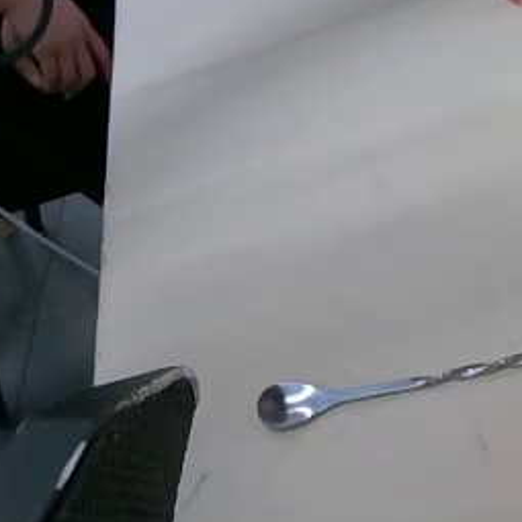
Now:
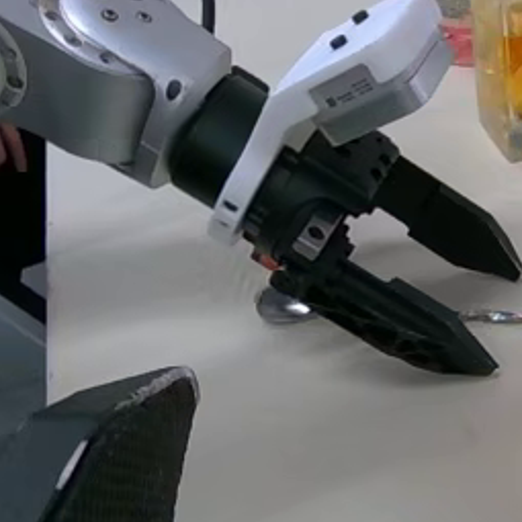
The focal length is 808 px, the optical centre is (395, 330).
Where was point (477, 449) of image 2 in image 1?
[490, 467]
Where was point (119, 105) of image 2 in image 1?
moved
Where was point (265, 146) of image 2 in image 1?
moved
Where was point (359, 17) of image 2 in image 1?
moved
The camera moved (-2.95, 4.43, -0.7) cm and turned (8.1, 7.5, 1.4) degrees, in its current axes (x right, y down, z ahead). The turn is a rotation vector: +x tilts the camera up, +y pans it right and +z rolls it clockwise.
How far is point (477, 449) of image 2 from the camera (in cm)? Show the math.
Match in image 1: (490, 467)
Lens distortion: small
With the camera's turn undone = (490, 467) rotated by (-8.1, -7.5, -1.4) degrees = (390, 586)
Shift in y = 586 - 449 = 137 px
Pixels from centre = 586 - 330 = 256 px
Depth = (focal length × move down - pixels from centre × move ahead) / shift = (808 × 4.43 - 256 × (-0.7)) / 137 = (3579.44 - (-179.2)) / 137 = 3758.64 / 137 = 27.4 cm
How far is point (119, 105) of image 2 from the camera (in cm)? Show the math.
Match in image 1: it moved, so can't triangulate
Depth by eye ≈ 27.6 cm
